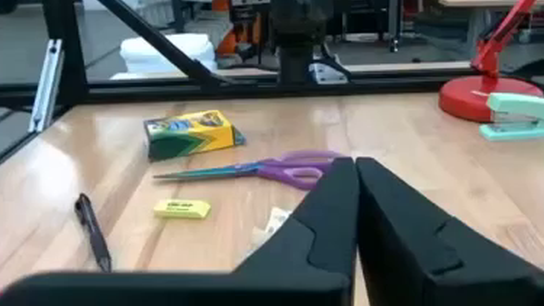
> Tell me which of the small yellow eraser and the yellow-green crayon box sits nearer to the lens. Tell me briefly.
The small yellow eraser.
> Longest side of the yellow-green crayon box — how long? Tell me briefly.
About 0.103 m.
